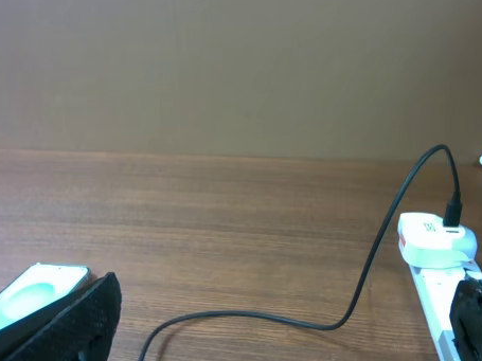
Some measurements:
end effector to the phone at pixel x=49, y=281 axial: 191 millimeters.
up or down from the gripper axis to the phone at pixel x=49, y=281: Down.
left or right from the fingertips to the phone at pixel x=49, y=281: Left.
